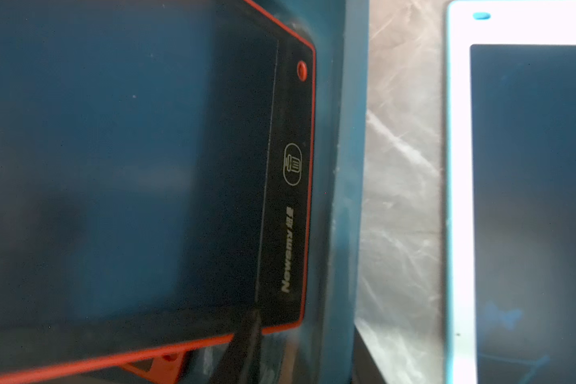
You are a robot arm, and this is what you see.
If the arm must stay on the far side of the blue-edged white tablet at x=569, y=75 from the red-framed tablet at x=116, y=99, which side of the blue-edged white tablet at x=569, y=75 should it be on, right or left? right
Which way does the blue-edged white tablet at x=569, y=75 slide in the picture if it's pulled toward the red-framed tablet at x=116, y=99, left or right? left
